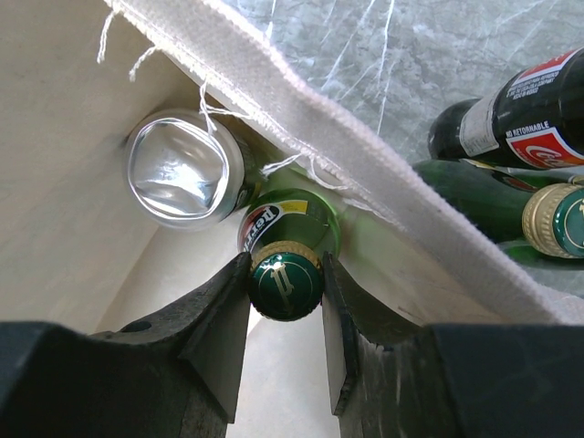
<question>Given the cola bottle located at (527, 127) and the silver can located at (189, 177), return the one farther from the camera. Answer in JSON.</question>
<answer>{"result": "cola bottle"}</answer>
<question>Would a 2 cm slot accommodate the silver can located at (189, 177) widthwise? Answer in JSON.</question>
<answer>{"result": false}</answer>
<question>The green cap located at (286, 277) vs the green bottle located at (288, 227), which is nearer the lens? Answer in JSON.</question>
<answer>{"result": "green cap"}</answer>
